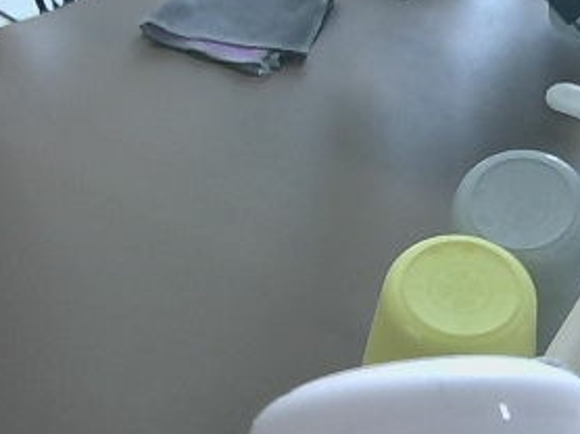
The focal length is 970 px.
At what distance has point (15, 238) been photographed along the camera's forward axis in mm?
617

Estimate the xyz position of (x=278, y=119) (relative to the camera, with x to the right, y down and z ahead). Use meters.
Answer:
(-0.008, -0.070, 0.705)

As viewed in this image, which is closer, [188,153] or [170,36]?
[188,153]

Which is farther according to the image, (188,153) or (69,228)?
(188,153)

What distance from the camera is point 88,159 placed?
0.673 meters

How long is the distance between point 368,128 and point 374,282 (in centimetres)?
15.5

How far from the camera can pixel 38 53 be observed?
773 millimetres

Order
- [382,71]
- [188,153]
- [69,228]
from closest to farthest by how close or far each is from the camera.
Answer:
[69,228] → [188,153] → [382,71]

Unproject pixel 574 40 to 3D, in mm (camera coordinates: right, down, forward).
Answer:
(234, -145, 777)

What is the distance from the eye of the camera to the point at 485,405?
12.1 cm

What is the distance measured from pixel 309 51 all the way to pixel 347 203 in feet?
0.589

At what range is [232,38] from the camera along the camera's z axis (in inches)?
30.40

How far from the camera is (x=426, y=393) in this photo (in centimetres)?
12.3

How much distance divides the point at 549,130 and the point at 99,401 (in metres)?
0.368

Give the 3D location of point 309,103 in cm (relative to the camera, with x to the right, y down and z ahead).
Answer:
(1.5, -8.4, 72.0)

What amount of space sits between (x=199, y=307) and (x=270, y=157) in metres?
0.143

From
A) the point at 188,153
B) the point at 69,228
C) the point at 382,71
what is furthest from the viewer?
the point at 382,71

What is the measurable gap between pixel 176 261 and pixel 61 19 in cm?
30.7

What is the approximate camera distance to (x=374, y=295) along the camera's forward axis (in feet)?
1.881

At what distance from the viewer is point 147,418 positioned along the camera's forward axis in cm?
51.4

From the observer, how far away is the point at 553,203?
40.1 cm

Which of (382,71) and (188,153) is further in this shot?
(382,71)

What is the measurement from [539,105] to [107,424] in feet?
1.285
